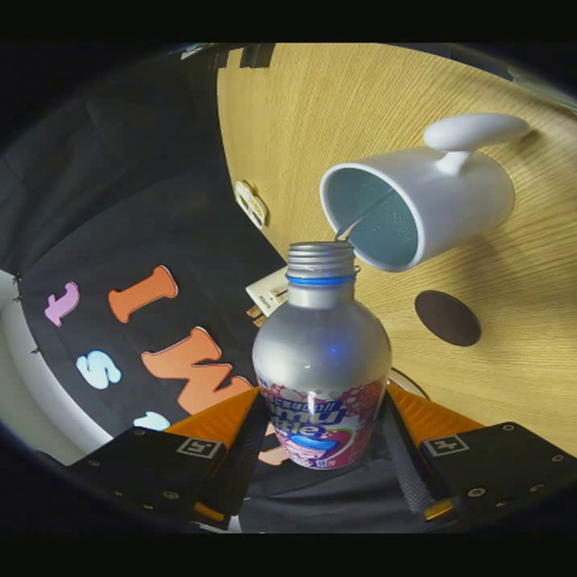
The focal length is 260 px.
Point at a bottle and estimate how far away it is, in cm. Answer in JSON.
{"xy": [320, 353], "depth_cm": 9.6}
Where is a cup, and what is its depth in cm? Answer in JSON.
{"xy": [437, 200], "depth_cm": 8.3}
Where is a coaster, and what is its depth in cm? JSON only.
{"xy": [447, 318], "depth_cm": 22.2}
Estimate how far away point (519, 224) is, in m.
0.107
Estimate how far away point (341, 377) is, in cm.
9.6
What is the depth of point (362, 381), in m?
0.099
